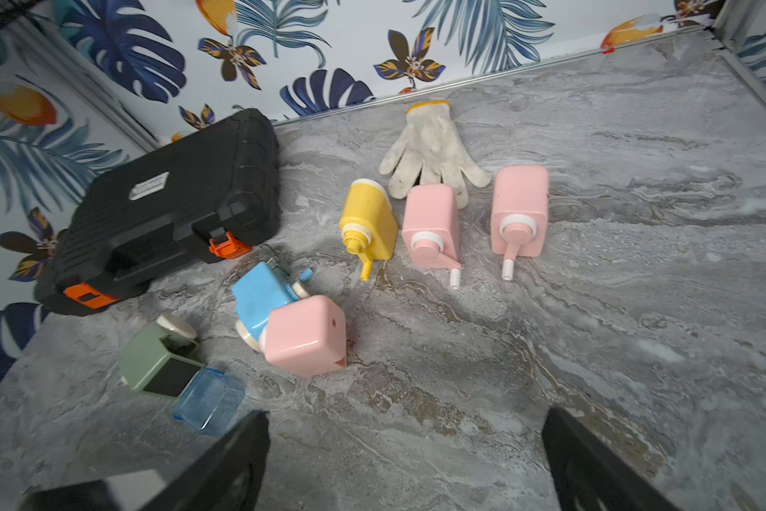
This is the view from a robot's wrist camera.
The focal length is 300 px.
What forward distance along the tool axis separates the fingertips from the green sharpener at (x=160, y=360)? 18.7 centimetres
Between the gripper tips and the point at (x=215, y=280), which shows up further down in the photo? the gripper tips
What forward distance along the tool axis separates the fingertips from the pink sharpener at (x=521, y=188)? 24.2 centimetres
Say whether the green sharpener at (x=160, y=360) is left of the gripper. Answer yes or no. yes
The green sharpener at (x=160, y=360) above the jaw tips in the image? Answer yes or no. yes
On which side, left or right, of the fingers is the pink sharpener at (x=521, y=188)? right
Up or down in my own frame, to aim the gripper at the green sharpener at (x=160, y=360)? down
